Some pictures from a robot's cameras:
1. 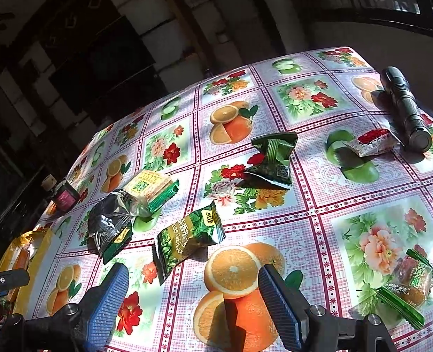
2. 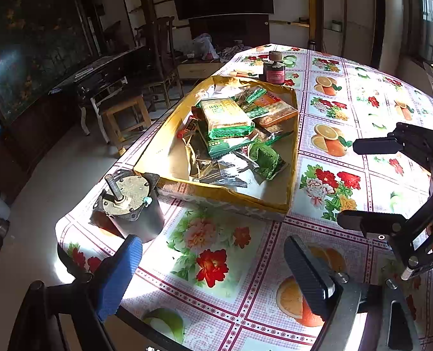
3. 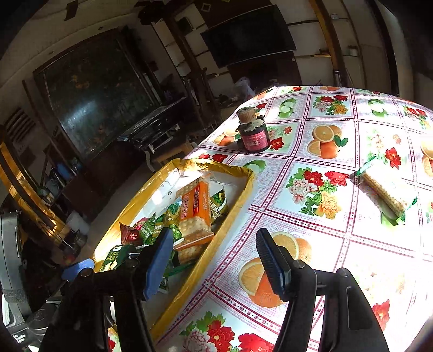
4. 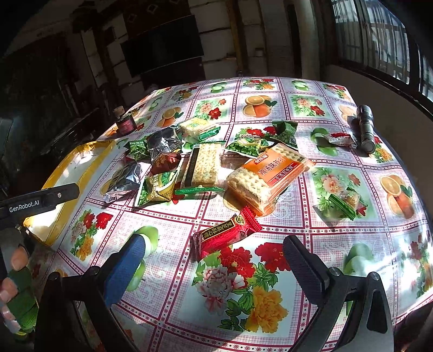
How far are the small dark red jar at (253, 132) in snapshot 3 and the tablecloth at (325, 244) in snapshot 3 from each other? ~23.3 centimetres.
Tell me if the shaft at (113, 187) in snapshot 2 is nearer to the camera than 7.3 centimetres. No.
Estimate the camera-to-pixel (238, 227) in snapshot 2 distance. ~21.4 centimetres.
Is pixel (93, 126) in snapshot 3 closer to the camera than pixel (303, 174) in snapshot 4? No.
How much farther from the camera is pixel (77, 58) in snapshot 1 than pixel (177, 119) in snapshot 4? 143.9 centimetres.
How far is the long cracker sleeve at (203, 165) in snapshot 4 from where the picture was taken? ~23.3 centimetres.
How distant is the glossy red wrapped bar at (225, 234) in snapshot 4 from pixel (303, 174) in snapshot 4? ~14.6 centimetres.
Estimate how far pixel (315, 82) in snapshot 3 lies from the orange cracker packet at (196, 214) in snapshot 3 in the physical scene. ~240.9 centimetres.
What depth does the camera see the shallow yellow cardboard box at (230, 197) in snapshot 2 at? ~19.6 centimetres.
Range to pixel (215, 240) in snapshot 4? ~15.4 centimetres.
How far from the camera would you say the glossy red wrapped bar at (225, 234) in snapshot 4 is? ~15.5 centimetres.
